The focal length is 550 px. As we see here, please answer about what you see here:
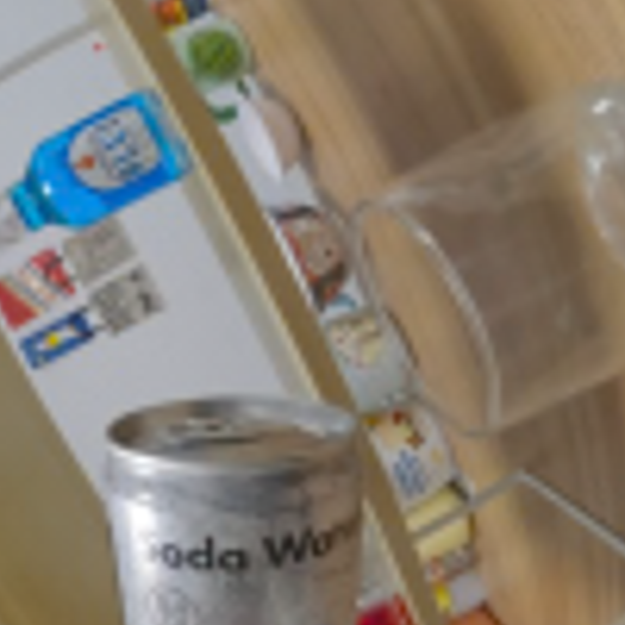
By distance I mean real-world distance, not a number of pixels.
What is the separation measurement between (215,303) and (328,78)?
1.62 m

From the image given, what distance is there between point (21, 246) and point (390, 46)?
1880mm

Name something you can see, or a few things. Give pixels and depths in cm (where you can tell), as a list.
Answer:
- soda can (240, 596): 7.8 cm
- glass (540, 253)

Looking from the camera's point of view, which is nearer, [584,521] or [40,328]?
[584,521]

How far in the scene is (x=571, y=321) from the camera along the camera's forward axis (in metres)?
0.10

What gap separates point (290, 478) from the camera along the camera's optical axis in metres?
0.08

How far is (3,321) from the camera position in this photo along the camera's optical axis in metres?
1.83

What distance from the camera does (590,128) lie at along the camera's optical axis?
10.7 cm

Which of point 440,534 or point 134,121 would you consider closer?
point 134,121

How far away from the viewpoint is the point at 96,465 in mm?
1967

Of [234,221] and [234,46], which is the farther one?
[234,46]

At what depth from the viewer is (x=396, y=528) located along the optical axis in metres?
0.20

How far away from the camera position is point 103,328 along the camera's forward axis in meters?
1.93

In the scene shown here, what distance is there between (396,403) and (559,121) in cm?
55.0

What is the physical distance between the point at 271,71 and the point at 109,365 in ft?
5.31

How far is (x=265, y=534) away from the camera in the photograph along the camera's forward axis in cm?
7.9

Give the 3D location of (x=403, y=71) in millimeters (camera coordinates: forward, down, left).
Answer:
(328, -157, -63)

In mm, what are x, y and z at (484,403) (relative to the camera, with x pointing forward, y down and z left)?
(132, 22, -44)
